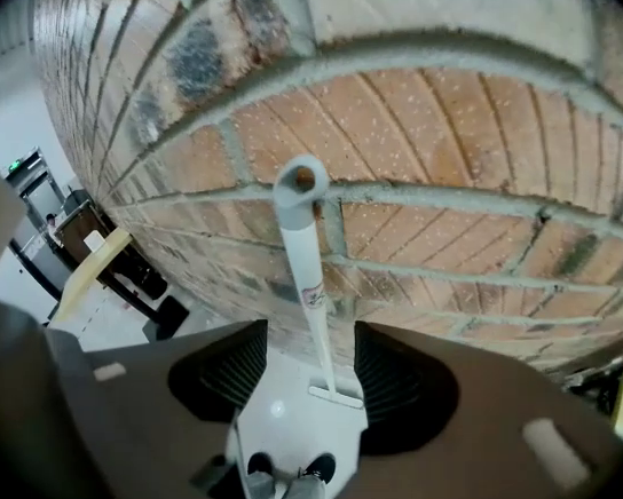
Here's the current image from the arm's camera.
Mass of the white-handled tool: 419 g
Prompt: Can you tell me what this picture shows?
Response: A gripper with two dark fingers faces a brick wall, where a long white-handled tool with a grey looped end is leaning, and someone's shoes are visible on the floor below.

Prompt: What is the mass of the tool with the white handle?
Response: 419 g

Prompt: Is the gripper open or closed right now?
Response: It's open

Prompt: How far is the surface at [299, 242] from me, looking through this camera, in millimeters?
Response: 106 mm.

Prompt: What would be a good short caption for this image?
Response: White-handled tool leaning against a brick wall

